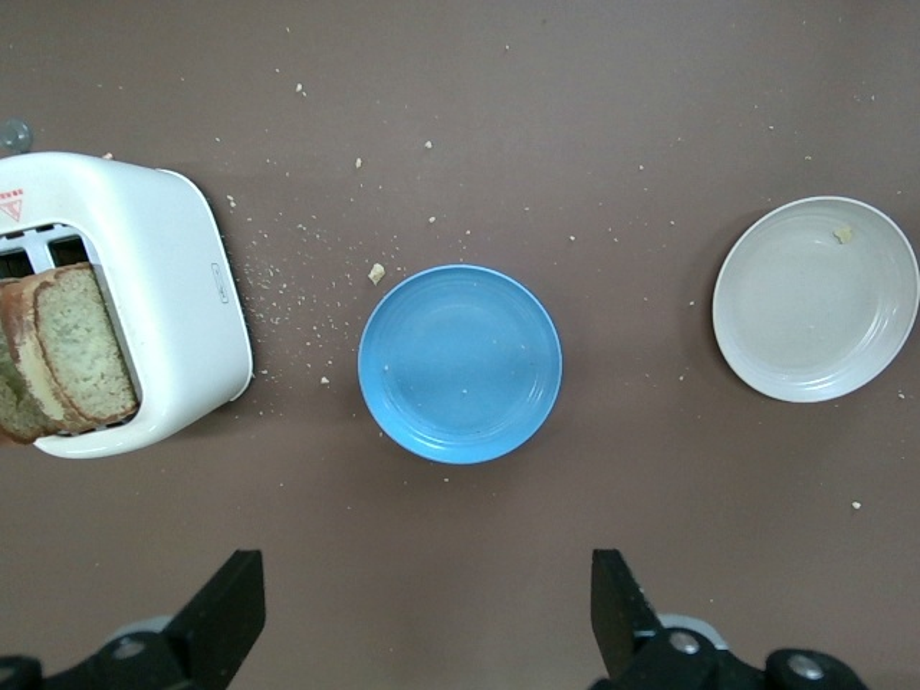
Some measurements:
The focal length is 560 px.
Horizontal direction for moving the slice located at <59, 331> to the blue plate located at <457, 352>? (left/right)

right

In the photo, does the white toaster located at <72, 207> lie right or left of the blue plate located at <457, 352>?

left

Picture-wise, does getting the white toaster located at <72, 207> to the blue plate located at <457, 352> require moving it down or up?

down

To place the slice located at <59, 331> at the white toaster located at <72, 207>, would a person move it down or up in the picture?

up

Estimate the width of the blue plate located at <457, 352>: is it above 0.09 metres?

yes

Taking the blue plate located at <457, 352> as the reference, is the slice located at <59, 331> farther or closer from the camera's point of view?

closer

